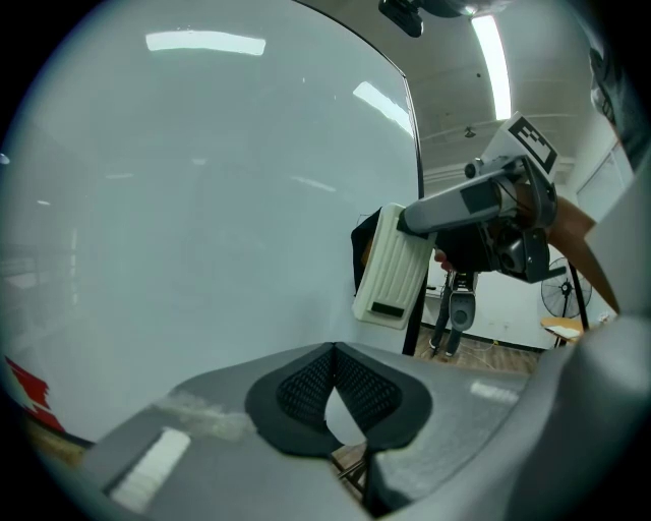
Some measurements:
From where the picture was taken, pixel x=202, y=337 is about 9.7cm away.
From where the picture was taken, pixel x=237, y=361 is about 11.3cm away.
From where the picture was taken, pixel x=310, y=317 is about 15.5cm away.
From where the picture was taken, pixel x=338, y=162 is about 16.4cm away.
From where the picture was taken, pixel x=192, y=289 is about 9.4cm away.
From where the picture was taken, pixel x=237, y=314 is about 11.4cm away.
